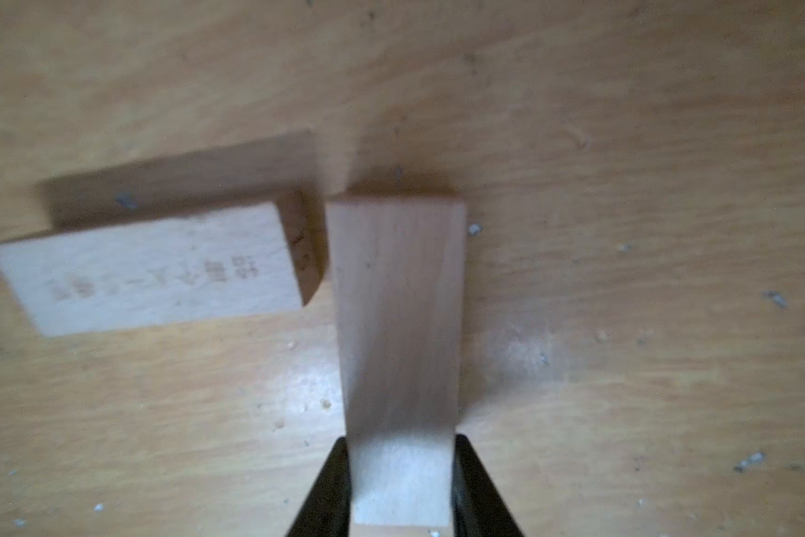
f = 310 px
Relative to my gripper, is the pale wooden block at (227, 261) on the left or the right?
I'm going with left.

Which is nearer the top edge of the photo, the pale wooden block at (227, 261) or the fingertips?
The pale wooden block at (227, 261) is closer to the top edge than the fingertips.

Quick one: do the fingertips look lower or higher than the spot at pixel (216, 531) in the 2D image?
In the 2D image, the fingertips appear higher than the spot at pixel (216, 531).

